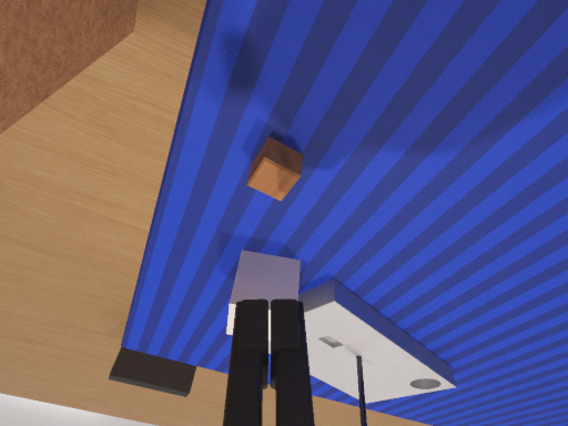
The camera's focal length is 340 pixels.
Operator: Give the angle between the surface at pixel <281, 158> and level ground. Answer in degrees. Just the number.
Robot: 90
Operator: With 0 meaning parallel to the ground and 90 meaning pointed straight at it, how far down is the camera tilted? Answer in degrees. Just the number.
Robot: 45
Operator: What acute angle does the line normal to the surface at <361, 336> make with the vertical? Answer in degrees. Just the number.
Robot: 0
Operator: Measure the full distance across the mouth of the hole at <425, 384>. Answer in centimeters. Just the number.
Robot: 3
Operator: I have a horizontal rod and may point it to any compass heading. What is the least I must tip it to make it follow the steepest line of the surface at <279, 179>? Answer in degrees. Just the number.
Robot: 0
